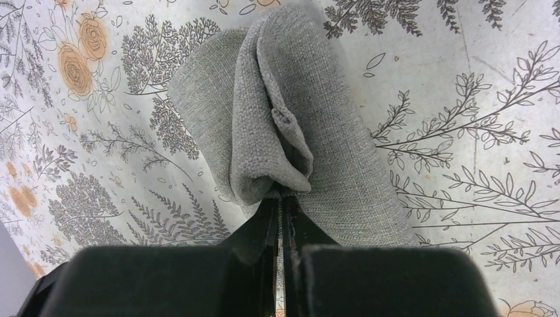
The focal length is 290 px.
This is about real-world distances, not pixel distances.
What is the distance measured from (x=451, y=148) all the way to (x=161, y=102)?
171 millimetres

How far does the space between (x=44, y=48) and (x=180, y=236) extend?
0.617ft

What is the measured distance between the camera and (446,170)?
0.409ft

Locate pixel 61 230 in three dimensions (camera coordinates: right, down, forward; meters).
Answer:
(-0.274, 0.085, 0.350)

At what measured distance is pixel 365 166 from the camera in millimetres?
134

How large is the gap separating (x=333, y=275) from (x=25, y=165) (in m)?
0.427

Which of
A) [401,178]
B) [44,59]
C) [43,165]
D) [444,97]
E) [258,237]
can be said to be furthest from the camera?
[43,165]

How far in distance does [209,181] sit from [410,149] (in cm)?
12.8

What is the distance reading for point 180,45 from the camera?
16.6cm

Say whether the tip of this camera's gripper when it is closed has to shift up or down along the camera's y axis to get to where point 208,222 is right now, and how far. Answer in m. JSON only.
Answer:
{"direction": "down", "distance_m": 0.027}

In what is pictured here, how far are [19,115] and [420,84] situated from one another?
1.216 feet

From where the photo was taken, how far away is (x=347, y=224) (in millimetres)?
144

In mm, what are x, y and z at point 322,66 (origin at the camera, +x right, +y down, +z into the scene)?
(18, -43, 128)

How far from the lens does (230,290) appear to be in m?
0.034

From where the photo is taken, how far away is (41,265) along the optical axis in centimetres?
44.1

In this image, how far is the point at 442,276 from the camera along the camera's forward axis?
31mm

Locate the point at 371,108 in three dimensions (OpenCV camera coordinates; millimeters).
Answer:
(40, -24, 130)

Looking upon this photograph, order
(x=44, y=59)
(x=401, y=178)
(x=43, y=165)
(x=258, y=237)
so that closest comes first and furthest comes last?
(x=258, y=237) < (x=401, y=178) < (x=44, y=59) < (x=43, y=165)

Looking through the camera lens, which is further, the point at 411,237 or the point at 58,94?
the point at 58,94

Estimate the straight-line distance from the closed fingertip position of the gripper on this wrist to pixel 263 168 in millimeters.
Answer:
33

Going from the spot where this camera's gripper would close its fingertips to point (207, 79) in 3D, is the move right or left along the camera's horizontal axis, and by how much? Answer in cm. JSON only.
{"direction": "left", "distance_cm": 3.8}

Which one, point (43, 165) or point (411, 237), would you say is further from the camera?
point (43, 165)

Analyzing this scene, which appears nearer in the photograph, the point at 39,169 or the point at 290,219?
the point at 290,219

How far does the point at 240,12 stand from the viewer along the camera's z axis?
0.142 m

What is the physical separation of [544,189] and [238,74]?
13.3cm

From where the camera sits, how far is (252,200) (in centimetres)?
14.2

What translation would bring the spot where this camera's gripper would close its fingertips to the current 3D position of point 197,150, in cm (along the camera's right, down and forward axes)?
(-5.6, -2.6, 4.1)
